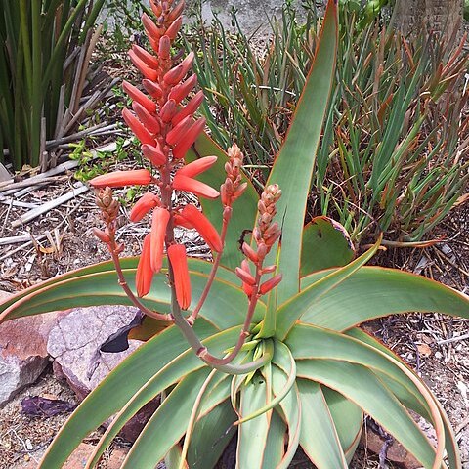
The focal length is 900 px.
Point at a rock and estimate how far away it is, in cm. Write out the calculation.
Pixel: (87, 345)
Opposite edges: (65, 378), (114, 306)
Size in the image = sqrt((114 - 65)**2 + (378 - 306)**2) = 87 px
Actual size ~ 8.1 cm
Distance from the camera = focal length * actual size / size in the image = 900 * 8.1 / 87 = 83.8 cm
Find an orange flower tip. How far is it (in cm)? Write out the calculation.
Pixel: (180, 275)
Opposite edges: (176, 244), (186, 309)
Size in the image = sqrt((186 - 176)**2 + (309 - 244)**2) = 66 px
Actual size ~ 3.7 cm
Distance from the camera = focal length * actual size / size in the image = 900 * 3.7 / 66 = 50.5 cm
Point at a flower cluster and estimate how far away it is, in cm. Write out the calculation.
Pixel: (263, 245)
Opposite edges: (251, 296), (273, 184)
Size in the image = sqrt((273 - 251)**2 + (296 - 184)**2) = 114 px
Actual size ~ 6.4 cm
Distance from the camera = focal length * actual size / size in the image = 900 * 6.4 / 114 = 50.5 cm
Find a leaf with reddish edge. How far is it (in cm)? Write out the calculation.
Pixel: (324, 245)
Opposite edges: (301, 276), (341, 225)
Size in the image = sqrt((341 - 301)**2 + (276 - 225)**2) = 65 px
Actual size ~ 5.6 cm
Distance from the camera = focal length * actual size / size in the image = 900 * 5.6 / 65 = 77.5 cm
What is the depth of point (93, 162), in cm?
111.0
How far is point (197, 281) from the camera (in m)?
0.714
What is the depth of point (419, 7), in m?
1.108
